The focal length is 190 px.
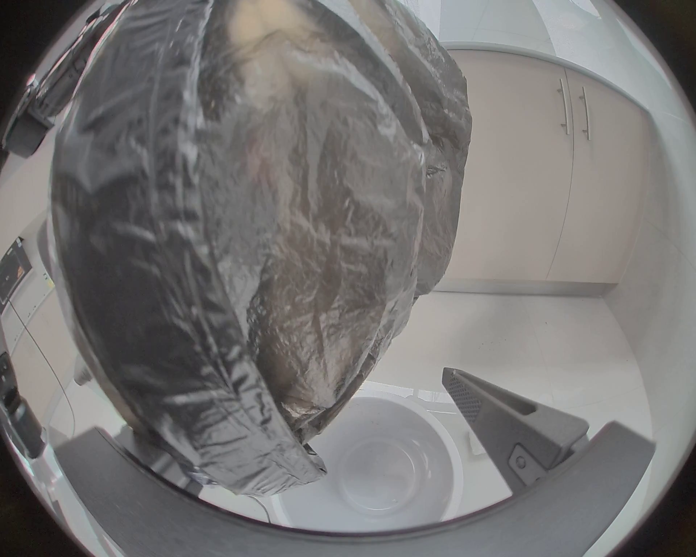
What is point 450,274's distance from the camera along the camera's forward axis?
578 mm

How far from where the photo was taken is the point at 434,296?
68.4 cm
